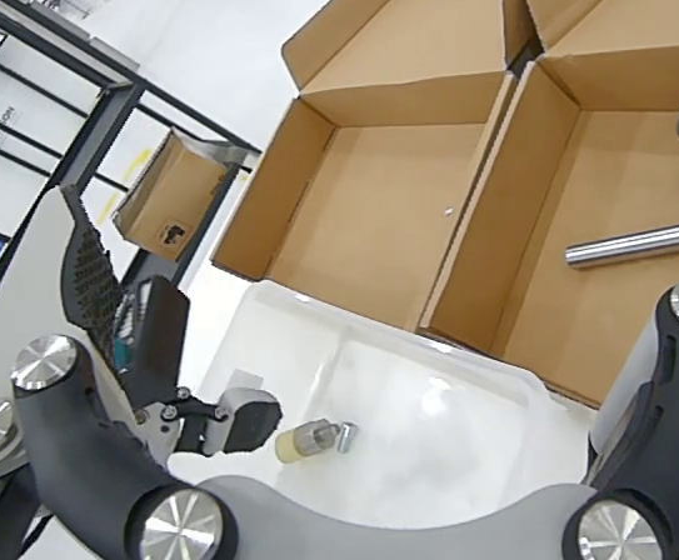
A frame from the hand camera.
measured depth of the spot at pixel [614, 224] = 15.2 inches
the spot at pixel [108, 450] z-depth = 3.1 inches
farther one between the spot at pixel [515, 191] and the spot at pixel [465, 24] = The spot at pixel [465, 24]
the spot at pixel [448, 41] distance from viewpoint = 20.7 inches
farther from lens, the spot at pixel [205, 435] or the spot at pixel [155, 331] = The spot at pixel [205, 435]
